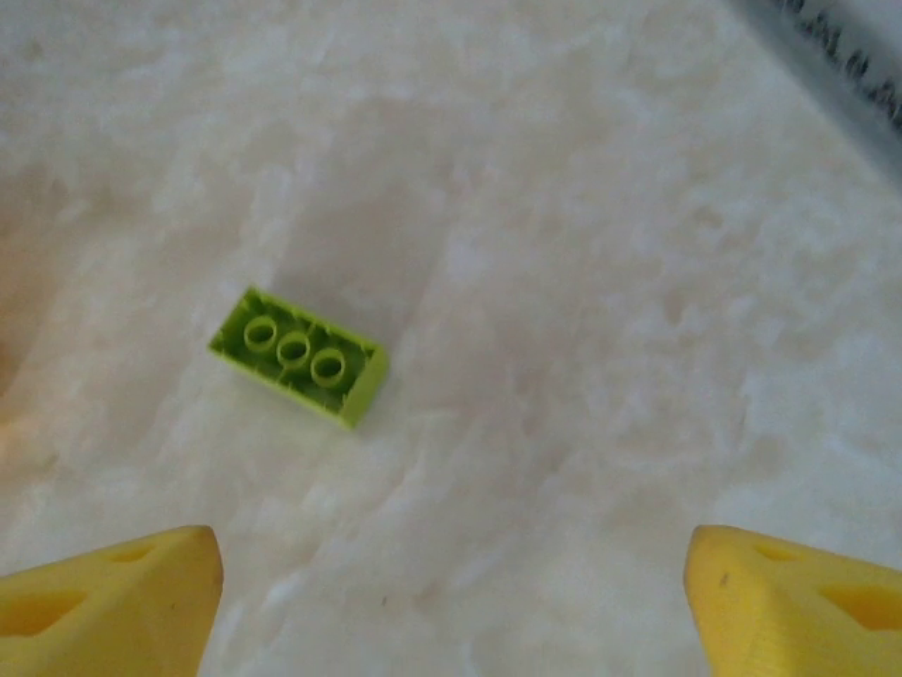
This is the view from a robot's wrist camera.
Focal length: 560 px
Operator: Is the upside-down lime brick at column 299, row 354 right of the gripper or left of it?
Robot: left
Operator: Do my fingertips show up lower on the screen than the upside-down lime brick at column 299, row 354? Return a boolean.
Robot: true
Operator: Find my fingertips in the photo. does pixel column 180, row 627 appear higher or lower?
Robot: lower
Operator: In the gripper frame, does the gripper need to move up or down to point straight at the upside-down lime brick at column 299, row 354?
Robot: down
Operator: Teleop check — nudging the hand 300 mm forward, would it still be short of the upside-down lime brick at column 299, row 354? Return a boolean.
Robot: false
